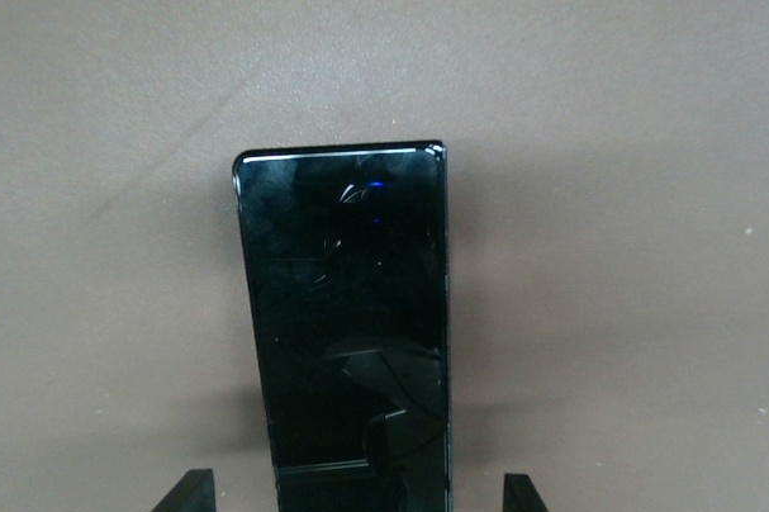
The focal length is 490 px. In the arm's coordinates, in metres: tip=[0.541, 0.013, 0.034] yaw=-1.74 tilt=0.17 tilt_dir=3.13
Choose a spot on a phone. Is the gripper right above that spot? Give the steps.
Phone: pixel (345, 330)
Where the gripper would land: (365, 447)
Gap right in the picture: about -0.006 m
Gap up in the picture: about 0.048 m
Picture right, in the arm's axes = (cos(yaw), sin(yaw)) = (cos(-1.74), sin(-1.74)) = (-0.168, -0.986)
Picture up, in the arm's axes = (-sin(yaw), cos(yaw)) = (0.986, -0.168)
Move = gap right * picture right + gap up * picture up = -0.006 * (-0.168, -0.986) + 0.048 * (0.986, -0.168) = (0.048, -0.002) m
Target = tip + move = (0.541, 0.013) + (0.048, -0.002) = (0.589, 0.011) m
Distance to move = sqrt(0.048^2 + (-0.002)^2) = 0.048 m
Lined up (within 0.02 m)? 0.048 >= 0.02, so no
